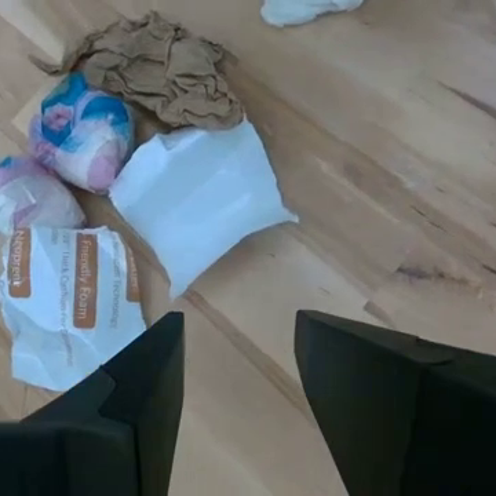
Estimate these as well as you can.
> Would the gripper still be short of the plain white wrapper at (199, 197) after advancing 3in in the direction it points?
yep
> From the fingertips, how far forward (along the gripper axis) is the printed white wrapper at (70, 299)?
To be level with the printed white wrapper at (70, 299), the gripper must still advance 0.085m.
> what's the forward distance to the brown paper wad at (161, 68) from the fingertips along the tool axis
Measured along the approach axis, the fingertips are short of the brown paper wad at (161, 68) by 0.152m.
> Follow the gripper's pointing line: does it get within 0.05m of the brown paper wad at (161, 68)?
nope
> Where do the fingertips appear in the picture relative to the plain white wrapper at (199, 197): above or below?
The fingertips appear below the plain white wrapper at (199, 197) in the picture.
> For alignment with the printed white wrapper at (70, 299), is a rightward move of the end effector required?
nope
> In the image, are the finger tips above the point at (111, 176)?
Nope.
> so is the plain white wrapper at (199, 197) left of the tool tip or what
yep
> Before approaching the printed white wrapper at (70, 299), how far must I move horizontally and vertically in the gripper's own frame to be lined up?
The sideways and vertical offset from the gripper's axis to the printed white wrapper at (70, 299) is 0.068m to the left and 0.036m down.
